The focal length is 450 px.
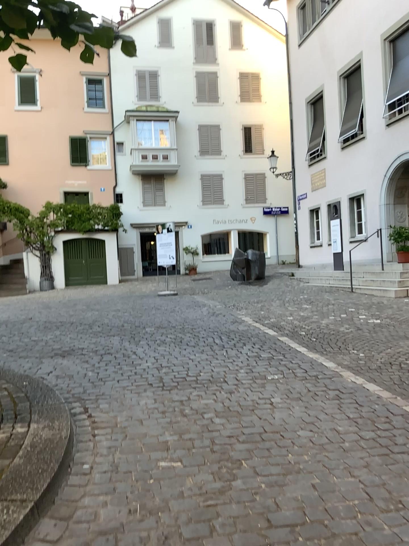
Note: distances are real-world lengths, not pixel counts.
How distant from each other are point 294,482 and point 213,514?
57 centimetres

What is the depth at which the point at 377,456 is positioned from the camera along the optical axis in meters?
2.96

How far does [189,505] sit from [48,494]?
742 millimetres

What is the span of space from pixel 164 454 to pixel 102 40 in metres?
2.89

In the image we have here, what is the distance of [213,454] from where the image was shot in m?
2.93

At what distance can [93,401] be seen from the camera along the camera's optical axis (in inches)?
155

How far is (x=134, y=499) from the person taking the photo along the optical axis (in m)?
2.40

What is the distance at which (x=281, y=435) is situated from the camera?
128 inches

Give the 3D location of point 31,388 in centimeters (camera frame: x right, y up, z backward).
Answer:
(-153, -108, -403)

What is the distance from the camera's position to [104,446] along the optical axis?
3033 millimetres

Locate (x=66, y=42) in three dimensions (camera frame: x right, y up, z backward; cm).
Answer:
(-92, 150, -304)

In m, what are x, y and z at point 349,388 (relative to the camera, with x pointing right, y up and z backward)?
(1.40, -1.16, -4.34)

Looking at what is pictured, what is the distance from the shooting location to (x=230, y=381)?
4.52 metres

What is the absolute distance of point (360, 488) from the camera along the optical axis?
2.56 meters

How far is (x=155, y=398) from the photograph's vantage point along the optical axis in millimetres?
4016
